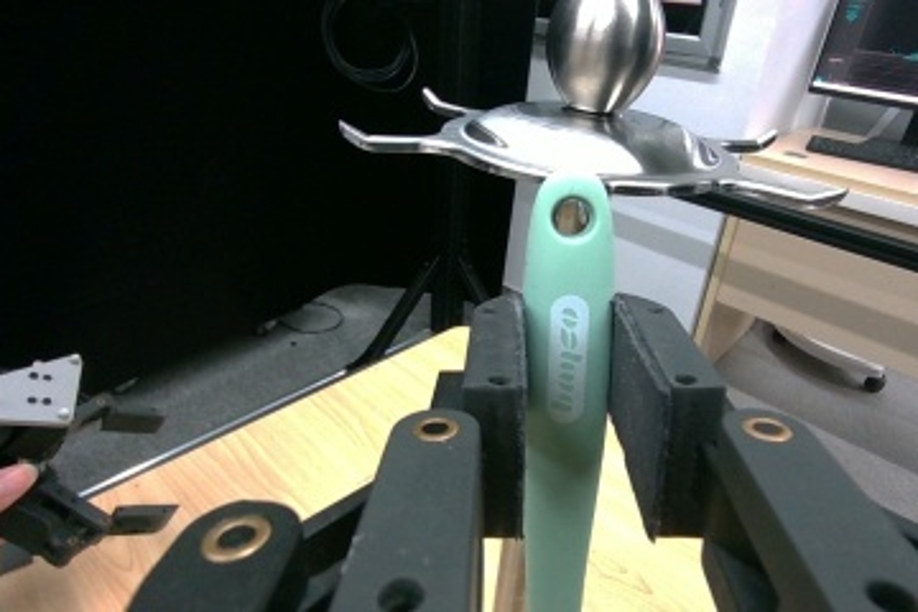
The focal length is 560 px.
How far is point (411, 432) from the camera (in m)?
0.07
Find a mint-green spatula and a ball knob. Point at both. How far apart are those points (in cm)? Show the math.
Mint-green spatula: pixel (567, 371), depth ~ 10.5 cm
Ball knob: pixel (605, 44), depth ~ 14.1 cm
Offset in the image plane ~ 8.0 cm
Depth offset = 14.1 - 10.5 = 3.6 cm
Distance = sqrt(offset in the image plane**2 + depth offset**2) = sqrt(8.0**2 + 3.6**2) = 8.8 cm
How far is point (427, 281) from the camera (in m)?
1.70
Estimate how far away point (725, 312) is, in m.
1.70
